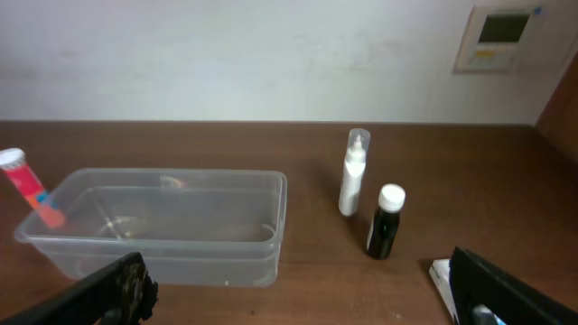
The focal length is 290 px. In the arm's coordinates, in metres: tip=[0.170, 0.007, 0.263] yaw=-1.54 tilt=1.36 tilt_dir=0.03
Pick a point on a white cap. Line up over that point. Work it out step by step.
White cap: at (392, 193)
Spot straight below the gripper: below the picture
Gap right in the picture: about 0.128 m
Gap up in the picture: about 0.216 m
Picture right, in the arm's axes = (cos(yaw), sin(yaw)) = (cos(-1.54), sin(-1.54)) = (0.031, -1.000)
Picture up, in the arm's axes = (-sin(yaw), cos(yaw)) = (1.000, 0.031)
Move = gap right * picture right + gap up * picture up = 0.128 * (0.031, -1.000) + 0.216 * (1.000, 0.031) = (0.220, -0.121) m
Goal = tip + move = (0.170, 0.007) + (0.220, -0.121) = (0.390, -0.114) m
Length of the move = sqrt(0.220^2 + (-0.121)^2) = 0.251 m
Lined up already (within 0.02 m)? 0.251 >= 0.02, so no
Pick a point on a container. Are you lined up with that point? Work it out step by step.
Container: at (195, 217)
Spot straight below the gripper: below the picture
Gap right in the picture: about -0.157 m
Gap up in the picture: about 0.277 m
Picture right, in the arm's axes = (cos(yaw), sin(yaw)) = (cos(-1.54), sin(-1.54)) = (0.031, -1.000)
Picture up, in the arm's axes = (-sin(yaw), cos(yaw)) = (1.000, 0.031)
Move = gap right * picture right + gap up * picture up = -0.157 * (0.031, -1.000) + 0.277 * (1.000, 0.031) = (0.272, 0.166) m
Goal = tip + move = (0.170, 0.007) + (0.272, 0.166) = (0.442, 0.173) m
Length of the move = sqrt(0.272^2 + 0.166^2) = 0.319 m
Lined up (within 0.02 m)? 0.319 >= 0.02, so no
